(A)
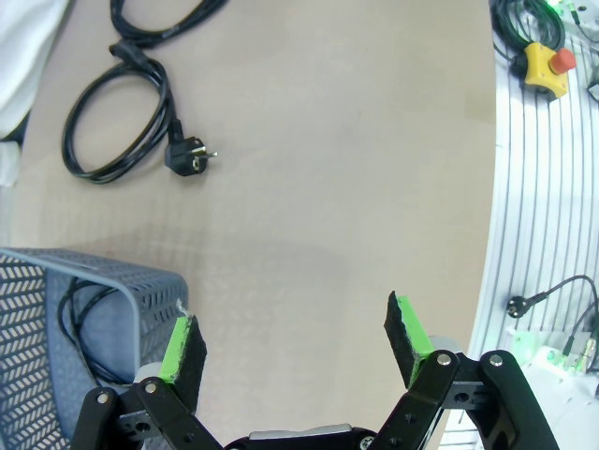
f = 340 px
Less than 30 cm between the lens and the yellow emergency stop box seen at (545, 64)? No
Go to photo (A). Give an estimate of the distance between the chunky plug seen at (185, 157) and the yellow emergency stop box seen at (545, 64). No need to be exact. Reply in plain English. Roughly 56 cm in a straight line.
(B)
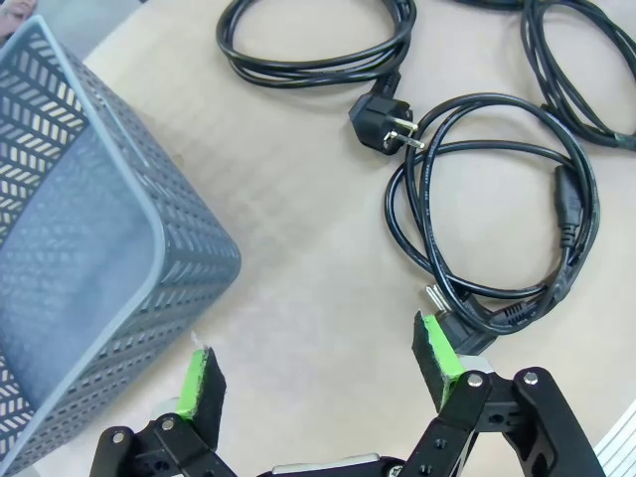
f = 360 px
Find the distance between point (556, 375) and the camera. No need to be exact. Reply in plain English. I'd say 22 cm.
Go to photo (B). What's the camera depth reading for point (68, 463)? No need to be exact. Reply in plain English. The camera is 25 cm from point (68, 463).
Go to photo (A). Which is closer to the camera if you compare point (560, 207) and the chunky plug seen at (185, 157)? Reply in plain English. The chunky plug seen at (185, 157) is the nearer one.
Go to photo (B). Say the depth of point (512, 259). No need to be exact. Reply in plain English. Roughly 23 cm.
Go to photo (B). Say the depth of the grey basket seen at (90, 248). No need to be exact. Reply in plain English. Its depth is about 26 cm.
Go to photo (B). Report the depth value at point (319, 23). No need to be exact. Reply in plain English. It's about 26 cm away.
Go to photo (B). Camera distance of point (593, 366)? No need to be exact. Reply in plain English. Looks like 21 cm.
